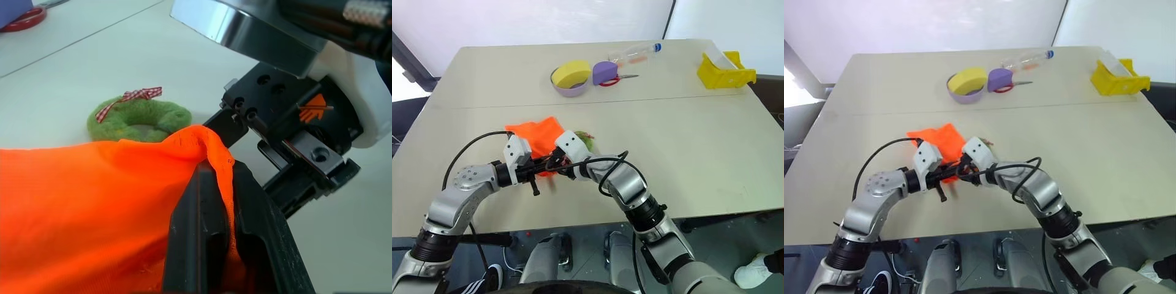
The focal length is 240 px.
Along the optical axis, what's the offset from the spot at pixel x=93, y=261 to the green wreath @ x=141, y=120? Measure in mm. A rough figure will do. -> The green wreath @ x=141, y=120 sits 100 mm further back.
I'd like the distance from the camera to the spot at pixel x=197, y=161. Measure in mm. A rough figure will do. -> Depth: 108 mm.
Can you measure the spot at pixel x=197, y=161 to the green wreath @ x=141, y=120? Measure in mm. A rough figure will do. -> 108 mm
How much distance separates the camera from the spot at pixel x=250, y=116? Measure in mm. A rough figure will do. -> Its depth is about 110 mm.
